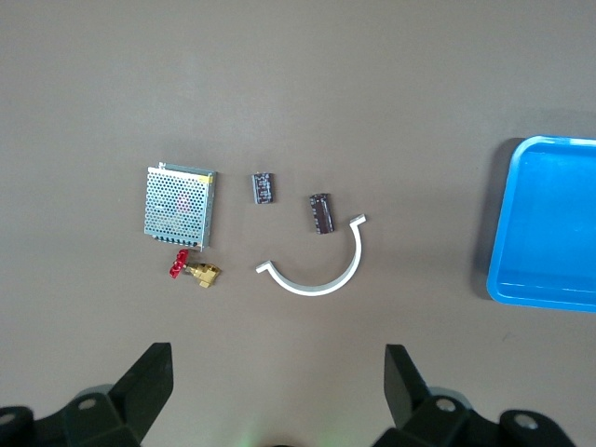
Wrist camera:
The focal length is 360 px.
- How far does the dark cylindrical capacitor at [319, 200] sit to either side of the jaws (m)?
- right by 0.039 m
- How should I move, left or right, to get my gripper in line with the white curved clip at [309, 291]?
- right
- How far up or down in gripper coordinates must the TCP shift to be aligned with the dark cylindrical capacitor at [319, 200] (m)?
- up by 0.068 m
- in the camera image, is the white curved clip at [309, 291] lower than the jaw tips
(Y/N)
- N
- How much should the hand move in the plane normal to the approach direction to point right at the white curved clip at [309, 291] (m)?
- right by 0.024 m, down by 0.083 m
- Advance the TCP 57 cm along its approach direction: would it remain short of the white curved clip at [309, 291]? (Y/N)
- N
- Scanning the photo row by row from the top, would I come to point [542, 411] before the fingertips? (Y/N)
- N
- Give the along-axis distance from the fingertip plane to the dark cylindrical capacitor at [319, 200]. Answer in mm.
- 415 mm
